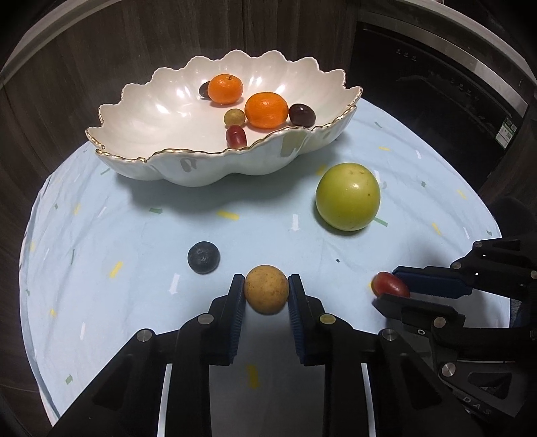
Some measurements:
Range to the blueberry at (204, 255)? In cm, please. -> 12.7 centimetres
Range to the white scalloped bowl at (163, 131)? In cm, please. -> 21.2 centimetres
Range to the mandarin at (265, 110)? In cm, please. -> 18.2 centimetres
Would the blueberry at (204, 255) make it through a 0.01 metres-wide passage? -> Nope
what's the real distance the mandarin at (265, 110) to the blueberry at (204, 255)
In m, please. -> 0.151 metres
